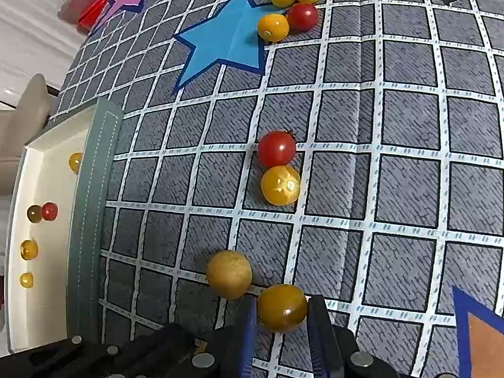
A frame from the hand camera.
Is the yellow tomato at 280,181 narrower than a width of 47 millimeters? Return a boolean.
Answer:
True
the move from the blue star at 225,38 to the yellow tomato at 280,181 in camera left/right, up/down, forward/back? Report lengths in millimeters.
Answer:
47 millimeters right, then 139 millimeters down, then 57 millimeters back
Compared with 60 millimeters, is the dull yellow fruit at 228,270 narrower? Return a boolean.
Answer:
True
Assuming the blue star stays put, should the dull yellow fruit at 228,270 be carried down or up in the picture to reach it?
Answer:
Up
